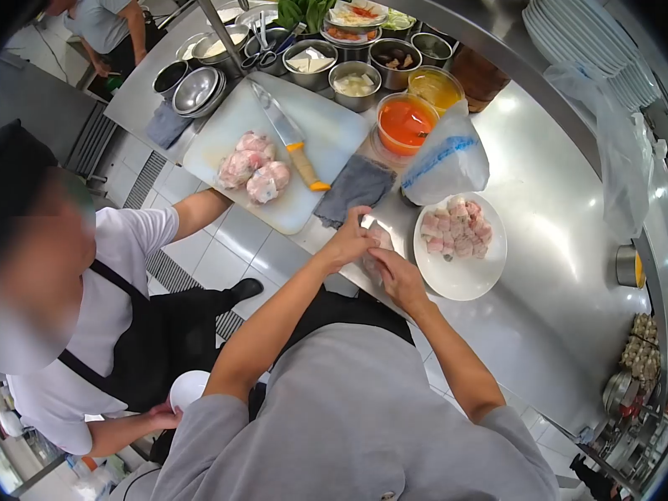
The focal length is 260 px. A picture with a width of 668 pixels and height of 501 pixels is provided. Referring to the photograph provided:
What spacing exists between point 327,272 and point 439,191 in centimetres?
22.9

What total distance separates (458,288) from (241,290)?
1.149 metres

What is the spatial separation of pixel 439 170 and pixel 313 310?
52.8 cm

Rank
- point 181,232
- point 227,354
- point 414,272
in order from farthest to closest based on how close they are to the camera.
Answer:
point 181,232 → point 414,272 → point 227,354

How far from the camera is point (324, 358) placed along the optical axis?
0.356 m

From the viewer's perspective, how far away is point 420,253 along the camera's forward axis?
554mm

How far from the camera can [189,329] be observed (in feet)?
2.650

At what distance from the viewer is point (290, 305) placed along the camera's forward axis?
392 millimetres

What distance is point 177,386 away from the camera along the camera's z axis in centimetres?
51.0

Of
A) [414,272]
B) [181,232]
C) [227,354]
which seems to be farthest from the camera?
[181,232]

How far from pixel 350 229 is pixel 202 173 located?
1.283ft

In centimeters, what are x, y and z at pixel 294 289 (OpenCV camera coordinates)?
(-6.2, 6.2, 40.0)

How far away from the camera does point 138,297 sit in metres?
0.573

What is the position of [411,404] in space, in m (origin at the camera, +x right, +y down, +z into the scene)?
(0.094, 0.182, 0.256)

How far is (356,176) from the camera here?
58.0 centimetres

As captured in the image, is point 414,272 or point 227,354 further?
point 414,272

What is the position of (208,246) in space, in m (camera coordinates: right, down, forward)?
(-0.758, -0.031, 1.422)

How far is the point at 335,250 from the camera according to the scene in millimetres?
434

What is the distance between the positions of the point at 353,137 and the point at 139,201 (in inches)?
66.77

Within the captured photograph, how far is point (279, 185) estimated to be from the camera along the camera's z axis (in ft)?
1.741

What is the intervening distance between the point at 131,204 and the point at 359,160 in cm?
182.3

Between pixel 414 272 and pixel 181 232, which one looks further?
pixel 181 232
